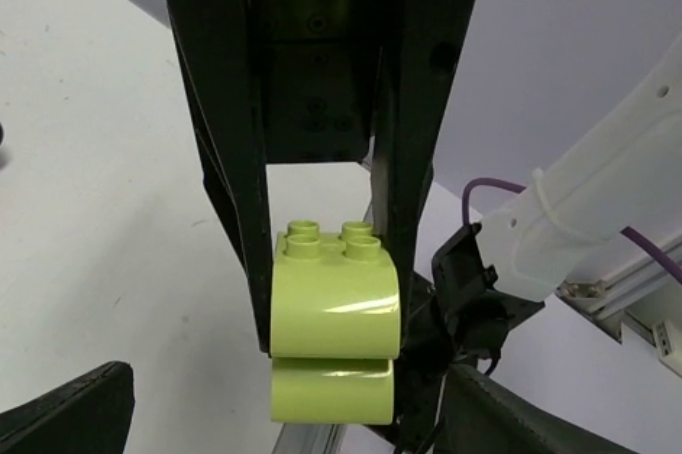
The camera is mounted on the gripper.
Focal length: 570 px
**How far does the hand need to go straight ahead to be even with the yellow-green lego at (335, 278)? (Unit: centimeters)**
1.6 cm

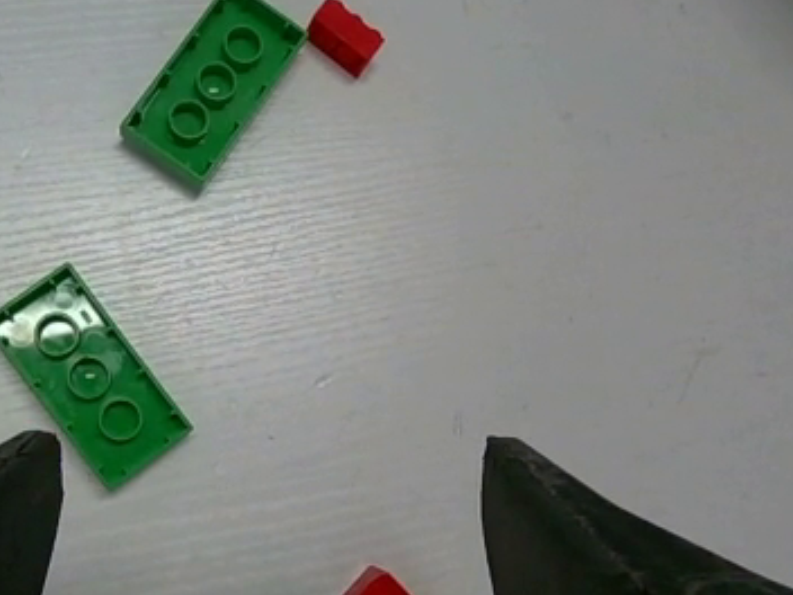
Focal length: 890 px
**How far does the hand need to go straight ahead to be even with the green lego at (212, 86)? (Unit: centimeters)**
17.1 cm

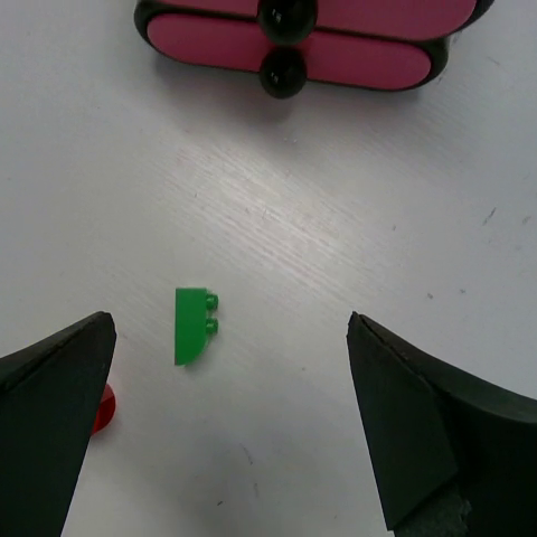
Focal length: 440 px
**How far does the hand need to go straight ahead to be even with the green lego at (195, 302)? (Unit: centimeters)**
7.5 cm

